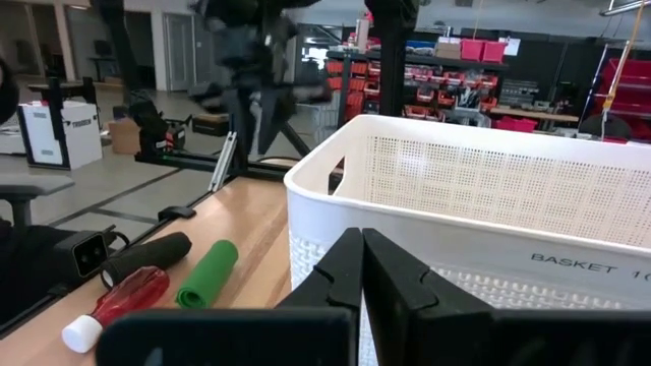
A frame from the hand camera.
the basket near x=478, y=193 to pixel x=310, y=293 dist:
390mm
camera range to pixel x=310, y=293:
63mm
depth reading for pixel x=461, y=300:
60mm
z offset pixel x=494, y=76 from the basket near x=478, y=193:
1672mm
